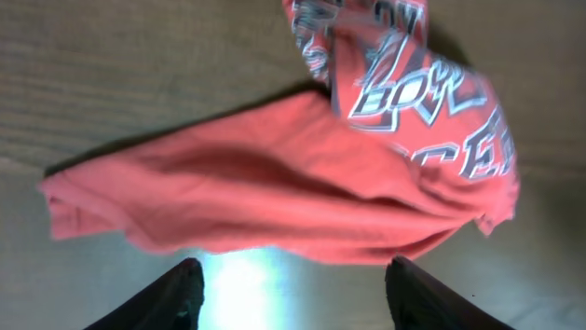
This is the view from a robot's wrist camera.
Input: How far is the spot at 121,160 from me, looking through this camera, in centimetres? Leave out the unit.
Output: 25
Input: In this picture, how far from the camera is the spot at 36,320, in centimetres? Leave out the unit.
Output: 27
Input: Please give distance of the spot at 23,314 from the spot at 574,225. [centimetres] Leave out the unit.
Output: 61
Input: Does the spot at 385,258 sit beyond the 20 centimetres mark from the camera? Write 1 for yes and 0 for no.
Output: 1
